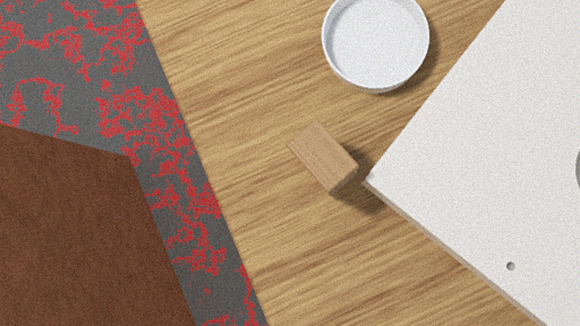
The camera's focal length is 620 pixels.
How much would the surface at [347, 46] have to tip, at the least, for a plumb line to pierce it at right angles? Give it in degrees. 0 deg
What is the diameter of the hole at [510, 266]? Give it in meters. 0.005 meters
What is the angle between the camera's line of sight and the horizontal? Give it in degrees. 83 deg
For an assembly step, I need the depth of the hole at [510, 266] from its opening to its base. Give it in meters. 0.008 meters
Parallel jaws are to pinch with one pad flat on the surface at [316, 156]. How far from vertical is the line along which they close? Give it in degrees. 0 deg
